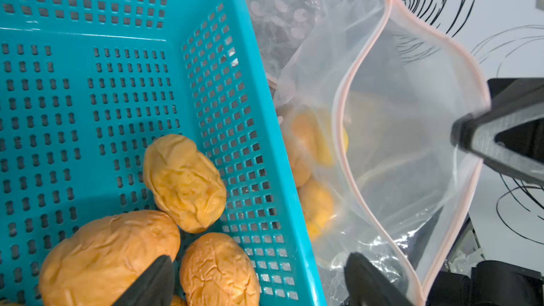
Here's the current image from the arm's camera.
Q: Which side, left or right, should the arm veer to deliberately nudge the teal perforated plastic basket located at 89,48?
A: left
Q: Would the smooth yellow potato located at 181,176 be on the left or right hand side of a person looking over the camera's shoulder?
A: left
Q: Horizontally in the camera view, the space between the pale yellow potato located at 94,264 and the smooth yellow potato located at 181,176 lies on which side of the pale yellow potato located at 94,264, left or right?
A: right
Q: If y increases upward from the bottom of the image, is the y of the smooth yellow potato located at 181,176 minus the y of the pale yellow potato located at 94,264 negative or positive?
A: positive
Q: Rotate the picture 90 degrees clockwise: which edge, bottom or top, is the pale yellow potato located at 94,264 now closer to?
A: top
